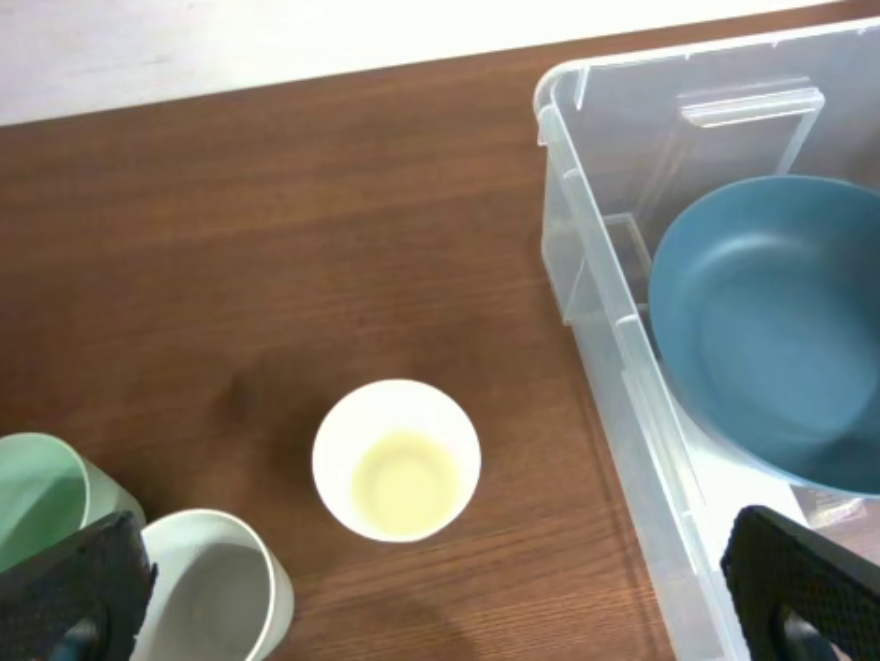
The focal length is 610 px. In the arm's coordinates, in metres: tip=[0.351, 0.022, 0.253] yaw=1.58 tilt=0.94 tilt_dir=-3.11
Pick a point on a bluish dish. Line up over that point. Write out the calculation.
Bluish dish: at (839, 334)
Spot straight below the gripper: (457, 617)
Offset right in the image ≈ 0.248 m
Offset up in the image ≈ 0.166 m
Image right, in the arm's axes = (cos(yaw), sin(yaw)) = (cos(1.58), sin(1.58)) = (-0.009, 1.000)
Image up, in the arm's axes = (-sin(yaw), cos(yaw)) = (-1.000, -0.009)
Move = offset right × image right + offset up × image up = 0.248 × (-0.009, 1.000) + 0.166 × (-1.000, -0.009) = (-0.168, 0.247) m
New position = tip + move = (0.351, 0.022) + (-0.168, 0.247) = (0.183, 0.269) m
Distance to move = √((-0.168)² + 0.247²) = 0.299 m
Lined up to begin with (within 0.02 m)? 0.299 ≥ 0.02, so no
